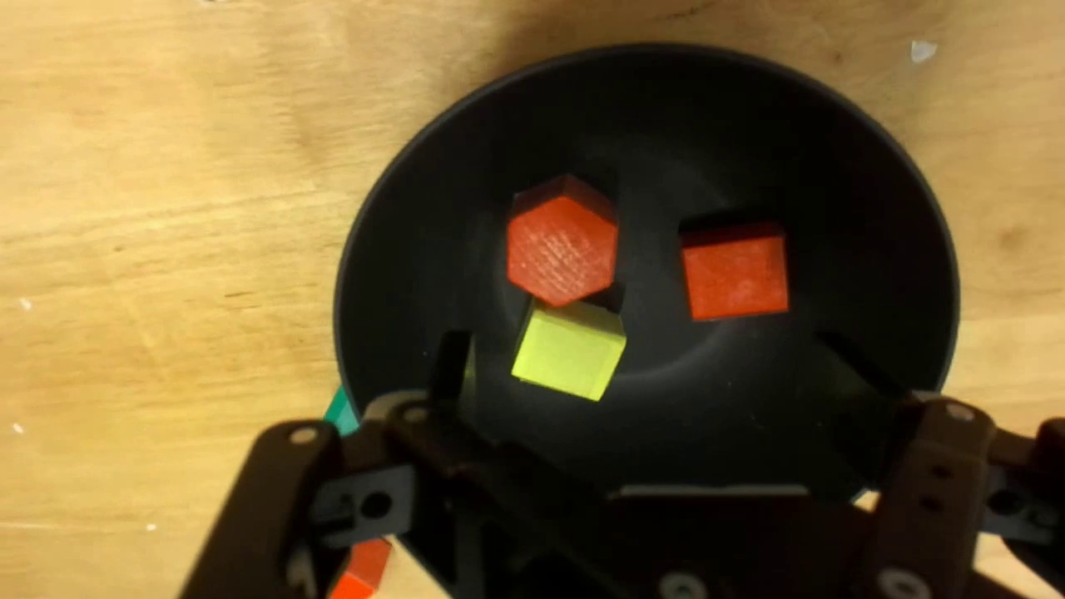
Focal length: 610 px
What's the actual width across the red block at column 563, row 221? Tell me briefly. 3.5 centimetres, roughly.
